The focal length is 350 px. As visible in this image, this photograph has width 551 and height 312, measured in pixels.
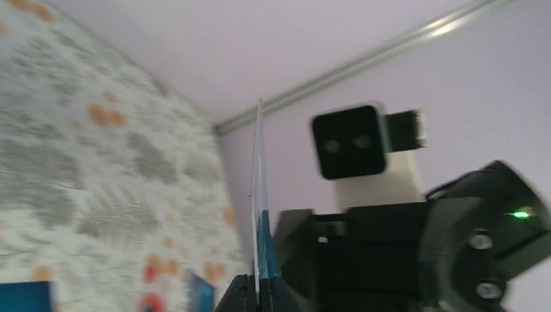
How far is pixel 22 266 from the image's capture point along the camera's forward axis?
1.038 feet

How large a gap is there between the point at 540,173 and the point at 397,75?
334 millimetres

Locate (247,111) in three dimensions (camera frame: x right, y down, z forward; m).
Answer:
(-0.073, -0.117, 0.923)

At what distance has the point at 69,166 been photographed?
1.369 ft

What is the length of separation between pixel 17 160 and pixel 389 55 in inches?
29.73

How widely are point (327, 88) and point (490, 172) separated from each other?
0.639m

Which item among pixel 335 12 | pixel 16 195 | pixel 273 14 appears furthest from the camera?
pixel 335 12

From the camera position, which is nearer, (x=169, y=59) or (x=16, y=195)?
(x=16, y=195)

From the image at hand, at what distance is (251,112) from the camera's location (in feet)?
3.024

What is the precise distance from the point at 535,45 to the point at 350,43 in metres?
0.357

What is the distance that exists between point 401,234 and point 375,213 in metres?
0.017

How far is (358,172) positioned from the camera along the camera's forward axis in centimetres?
21.3

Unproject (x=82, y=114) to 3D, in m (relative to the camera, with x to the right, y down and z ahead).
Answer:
(-0.270, -0.058, 0.474)

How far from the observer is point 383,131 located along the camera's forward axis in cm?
20.4

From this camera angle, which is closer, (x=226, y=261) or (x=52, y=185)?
(x=52, y=185)

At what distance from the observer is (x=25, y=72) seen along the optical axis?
1.340 feet

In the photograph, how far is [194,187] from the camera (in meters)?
0.681

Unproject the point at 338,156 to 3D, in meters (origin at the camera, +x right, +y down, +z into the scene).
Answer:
(0.038, 0.000, 0.216)

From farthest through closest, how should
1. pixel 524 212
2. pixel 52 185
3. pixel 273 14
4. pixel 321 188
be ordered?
pixel 321 188
pixel 273 14
pixel 52 185
pixel 524 212

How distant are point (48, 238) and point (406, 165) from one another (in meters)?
0.359

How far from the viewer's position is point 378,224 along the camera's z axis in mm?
196

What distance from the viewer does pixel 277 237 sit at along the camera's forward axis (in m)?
0.168

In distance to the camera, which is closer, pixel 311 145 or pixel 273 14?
pixel 273 14
